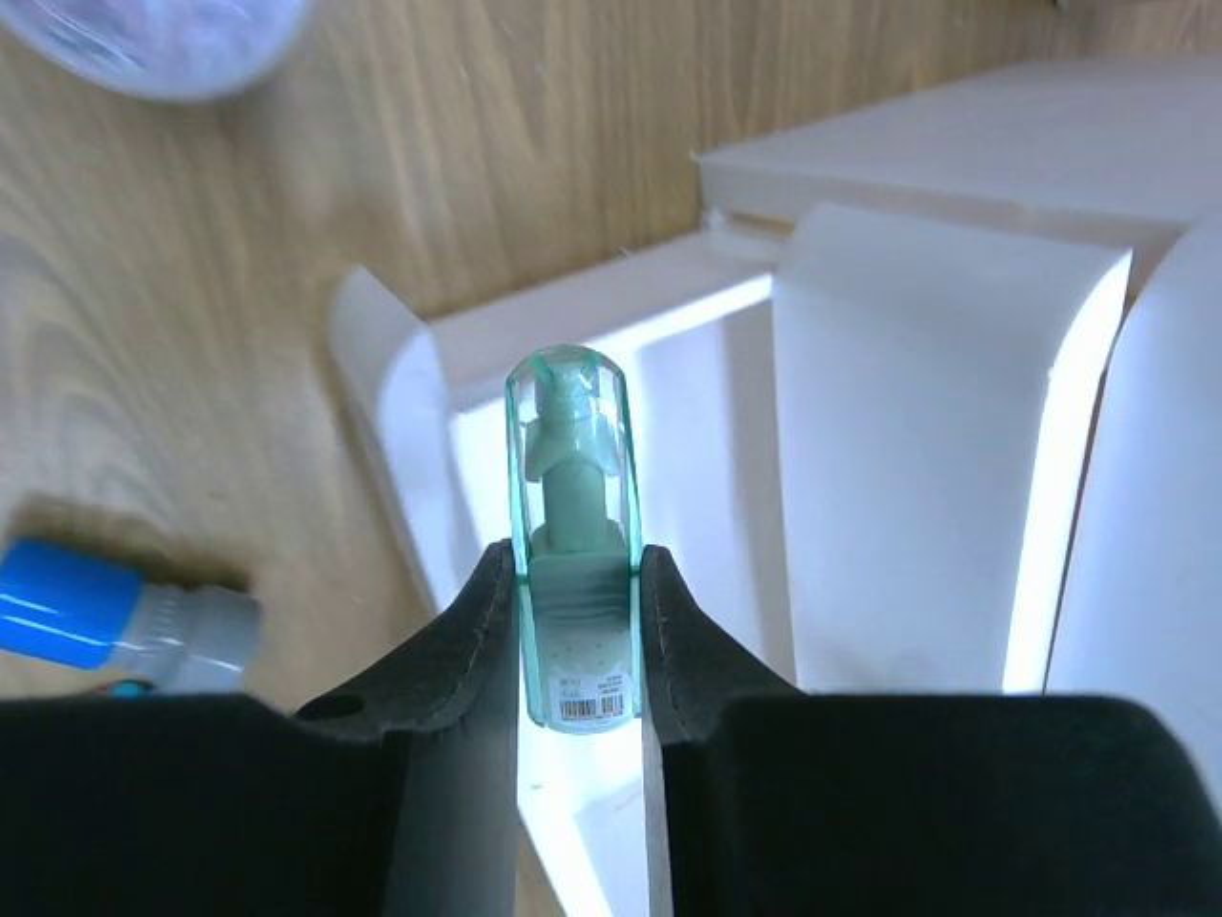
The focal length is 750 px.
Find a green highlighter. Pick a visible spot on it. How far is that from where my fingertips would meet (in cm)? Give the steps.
Where the fingertips would meet: pixel (585, 562), depth ≈ 14.9 cm
Green highlighter: pixel (575, 507), depth ≈ 13.5 cm
Ahead = object depth - fingertip depth = 13.5 - 14.9 = -1.4 cm
Right of the fingertips ≈ -0.1 cm
Down from the fingertips ≈ -1.2 cm
Total distance = √(ahead² + right² + down²) = √((-1.4)² + (-0.1)² + (-1.2)²) = 1.8 cm
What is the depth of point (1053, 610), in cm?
15.3
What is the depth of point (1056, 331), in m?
0.123
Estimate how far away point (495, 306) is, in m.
0.228
